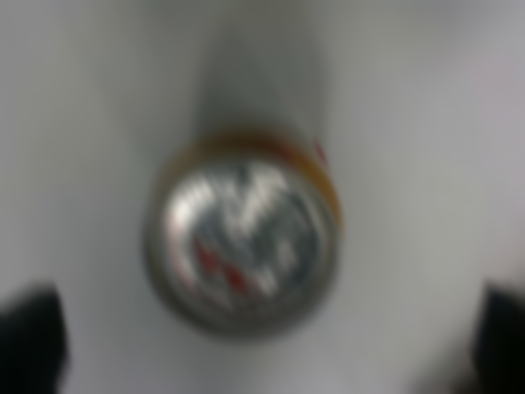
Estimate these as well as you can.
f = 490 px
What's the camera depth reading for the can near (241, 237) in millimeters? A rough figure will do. 145
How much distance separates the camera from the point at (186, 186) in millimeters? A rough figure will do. 138
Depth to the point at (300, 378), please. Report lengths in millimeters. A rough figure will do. 252
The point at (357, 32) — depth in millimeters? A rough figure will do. 210
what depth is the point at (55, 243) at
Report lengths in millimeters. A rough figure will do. 240
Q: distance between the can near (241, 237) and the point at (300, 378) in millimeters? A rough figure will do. 136
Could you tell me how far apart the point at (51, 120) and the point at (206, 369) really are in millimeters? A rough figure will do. 142
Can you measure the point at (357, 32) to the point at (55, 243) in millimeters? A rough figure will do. 170
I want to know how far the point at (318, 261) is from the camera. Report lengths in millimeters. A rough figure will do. 148
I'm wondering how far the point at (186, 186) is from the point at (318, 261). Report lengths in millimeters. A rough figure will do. 45
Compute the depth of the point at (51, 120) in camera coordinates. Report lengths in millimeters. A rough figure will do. 225
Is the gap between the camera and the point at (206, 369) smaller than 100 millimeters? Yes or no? no
